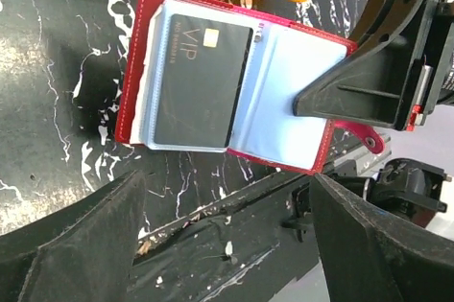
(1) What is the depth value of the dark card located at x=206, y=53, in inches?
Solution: 9.2 inches.
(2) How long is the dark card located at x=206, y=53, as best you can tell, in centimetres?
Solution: 8.1 centimetres.
